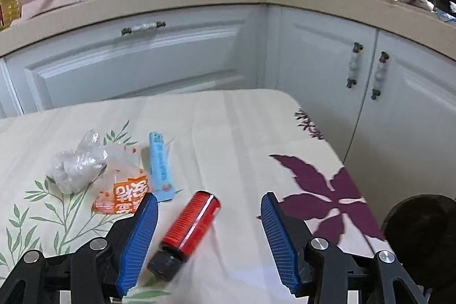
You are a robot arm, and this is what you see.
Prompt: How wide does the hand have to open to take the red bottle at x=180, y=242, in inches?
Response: 1 inch.

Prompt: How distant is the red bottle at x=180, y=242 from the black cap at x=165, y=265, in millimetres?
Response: 18 millimetres.

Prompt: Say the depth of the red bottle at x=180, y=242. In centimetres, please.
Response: 15 centimetres.

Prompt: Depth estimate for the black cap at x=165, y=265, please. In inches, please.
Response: 5 inches.

